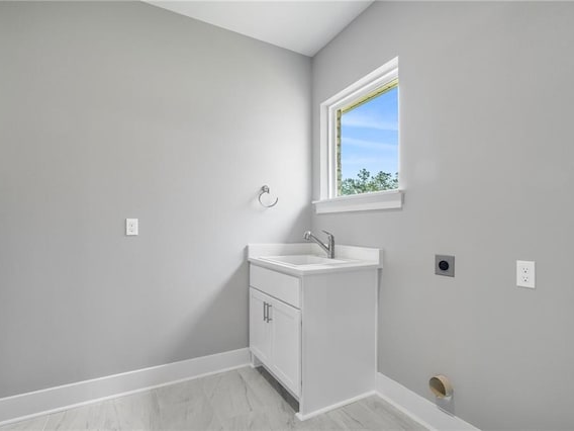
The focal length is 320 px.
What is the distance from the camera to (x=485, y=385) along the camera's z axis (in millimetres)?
1440

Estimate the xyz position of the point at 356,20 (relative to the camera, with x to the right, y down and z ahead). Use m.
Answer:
(0.50, -1.40, 2.28)

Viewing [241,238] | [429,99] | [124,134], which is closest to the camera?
[429,99]

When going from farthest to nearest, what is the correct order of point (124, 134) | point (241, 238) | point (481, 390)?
1. point (241, 238)
2. point (124, 134)
3. point (481, 390)

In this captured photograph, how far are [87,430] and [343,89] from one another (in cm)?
267

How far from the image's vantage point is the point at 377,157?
2.27 metres

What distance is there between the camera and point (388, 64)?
79.4 inches

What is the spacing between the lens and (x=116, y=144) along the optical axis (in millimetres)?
2078

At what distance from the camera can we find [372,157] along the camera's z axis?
2324 millimetres

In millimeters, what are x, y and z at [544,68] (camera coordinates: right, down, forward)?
(1023, -584, 1238)

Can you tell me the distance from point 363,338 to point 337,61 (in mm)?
2052

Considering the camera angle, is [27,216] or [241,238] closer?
[27,216]

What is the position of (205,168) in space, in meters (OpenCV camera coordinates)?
(-0.60, -0.35, 2.35)

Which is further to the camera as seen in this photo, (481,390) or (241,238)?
(241,238)

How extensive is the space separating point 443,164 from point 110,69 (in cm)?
211

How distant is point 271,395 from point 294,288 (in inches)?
29.8

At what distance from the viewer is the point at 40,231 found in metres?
1.88

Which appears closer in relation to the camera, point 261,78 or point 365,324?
point 365,324

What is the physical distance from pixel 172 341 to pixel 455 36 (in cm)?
251

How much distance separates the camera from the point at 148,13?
86.3 inches

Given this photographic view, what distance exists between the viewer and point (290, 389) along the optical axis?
185cm

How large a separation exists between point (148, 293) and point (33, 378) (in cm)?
72

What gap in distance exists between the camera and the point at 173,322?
2.23m
